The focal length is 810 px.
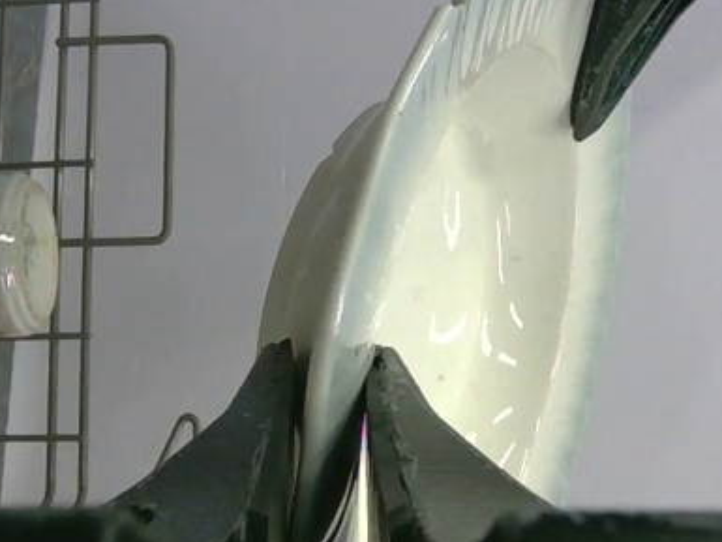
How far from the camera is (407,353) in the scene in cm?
18.5

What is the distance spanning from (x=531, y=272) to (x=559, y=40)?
0.067 meters

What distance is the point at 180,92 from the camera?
0.793 metres

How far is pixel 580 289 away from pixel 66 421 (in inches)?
23.16

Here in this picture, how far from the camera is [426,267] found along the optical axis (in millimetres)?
186

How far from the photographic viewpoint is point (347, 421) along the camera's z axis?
0.122 metres

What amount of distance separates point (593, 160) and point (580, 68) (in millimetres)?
39

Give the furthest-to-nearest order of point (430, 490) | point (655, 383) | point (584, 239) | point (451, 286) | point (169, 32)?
point (169, 32) → point (655, 383) → point (584, 239) → point (451, 286) → point (430, 490)

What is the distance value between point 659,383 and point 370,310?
65.2 cm

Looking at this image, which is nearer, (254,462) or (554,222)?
(254,462)

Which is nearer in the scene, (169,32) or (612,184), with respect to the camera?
(612,184)

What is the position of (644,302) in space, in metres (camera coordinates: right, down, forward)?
(0.253, 0.028, 0.730)

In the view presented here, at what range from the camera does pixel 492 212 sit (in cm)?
20.9

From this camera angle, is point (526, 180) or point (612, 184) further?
point (612, 184)

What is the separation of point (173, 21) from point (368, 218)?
757 millimetres

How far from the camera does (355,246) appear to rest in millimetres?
118

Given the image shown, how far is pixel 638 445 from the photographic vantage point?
706 mm

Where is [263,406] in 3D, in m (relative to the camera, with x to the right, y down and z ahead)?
(-0.013, 0.018, 0.109)

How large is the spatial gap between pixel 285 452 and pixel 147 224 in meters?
0.698

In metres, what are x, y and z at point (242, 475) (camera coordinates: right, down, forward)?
(-0.013, 0.022, 0.086)

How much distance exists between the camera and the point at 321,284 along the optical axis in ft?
0.388

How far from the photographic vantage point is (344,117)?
0.780 metres

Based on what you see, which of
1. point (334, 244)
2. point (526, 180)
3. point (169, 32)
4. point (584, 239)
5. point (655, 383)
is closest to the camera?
point (334, 244)
